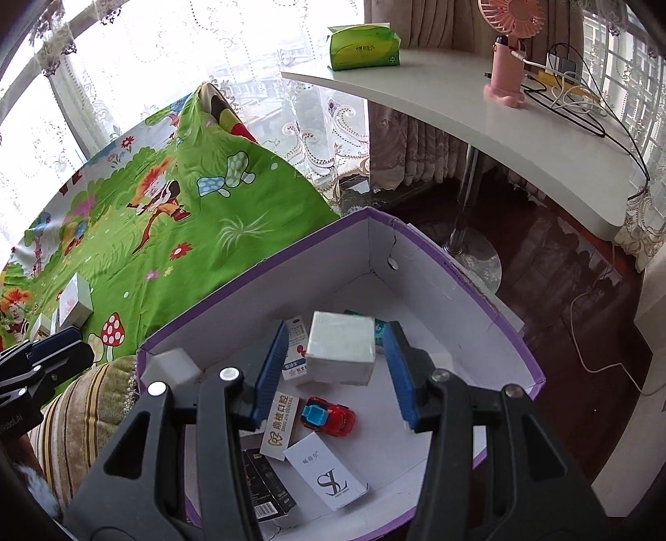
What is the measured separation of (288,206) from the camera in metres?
0.286

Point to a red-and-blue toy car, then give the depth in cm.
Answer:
[329, 416], 21.4 cm

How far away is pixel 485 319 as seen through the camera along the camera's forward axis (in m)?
0.189

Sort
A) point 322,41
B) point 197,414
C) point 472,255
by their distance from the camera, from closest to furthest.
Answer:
1. point 197,414
2. point 322,41
3. point 472,255

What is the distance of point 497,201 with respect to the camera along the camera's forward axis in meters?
1.165

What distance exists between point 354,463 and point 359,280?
0.233 m

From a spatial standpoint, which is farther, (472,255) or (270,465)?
(472,255)

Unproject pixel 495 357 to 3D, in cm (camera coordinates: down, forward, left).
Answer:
(9.1, 18.9, -14.5)

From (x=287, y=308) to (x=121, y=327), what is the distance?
0.224 meters

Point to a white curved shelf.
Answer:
(541, 137)

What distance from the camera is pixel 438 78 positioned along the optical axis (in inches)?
12.13

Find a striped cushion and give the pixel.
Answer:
[83,412]

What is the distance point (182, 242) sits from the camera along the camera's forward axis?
0.291 m

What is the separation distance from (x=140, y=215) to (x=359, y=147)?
82.2 cm

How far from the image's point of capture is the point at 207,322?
0.236 m

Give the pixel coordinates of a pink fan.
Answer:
(508, 54)

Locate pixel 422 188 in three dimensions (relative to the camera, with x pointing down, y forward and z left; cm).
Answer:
(-30.8, 105.0, -37.4)

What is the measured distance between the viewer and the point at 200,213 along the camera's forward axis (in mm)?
317

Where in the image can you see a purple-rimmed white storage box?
[495,315]

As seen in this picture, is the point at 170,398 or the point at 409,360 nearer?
the point at 170,398

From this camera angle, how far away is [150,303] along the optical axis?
0.238m

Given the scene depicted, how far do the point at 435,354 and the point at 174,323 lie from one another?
27.3cm
